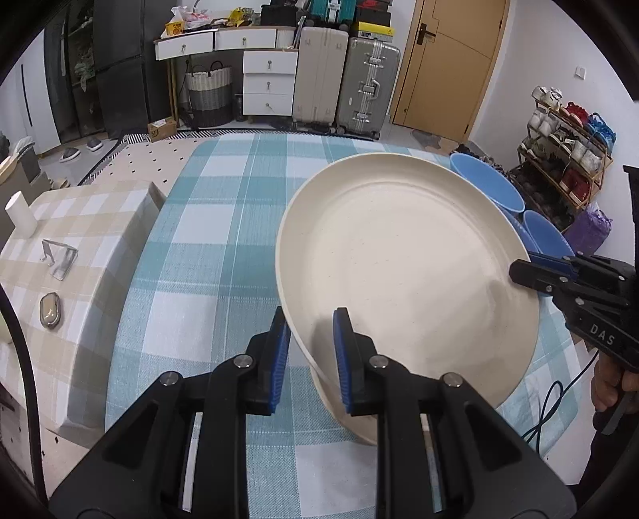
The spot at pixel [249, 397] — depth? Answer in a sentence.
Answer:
The spot at pixel [249, 397] sits 6.5 centimetres from the camera.
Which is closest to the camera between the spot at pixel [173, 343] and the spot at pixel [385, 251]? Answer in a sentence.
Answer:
Comparing the spot at pixel [173, 343] and the spot at pixel [385, 251], the smaller distance from the camera belongs to the spot at pixel [385, 251].
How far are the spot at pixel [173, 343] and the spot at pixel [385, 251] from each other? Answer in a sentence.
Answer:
The segment joining the spot at pixel [173, 343] and the spot at pixel [385, 251] has a length of 25.7 centimetres.
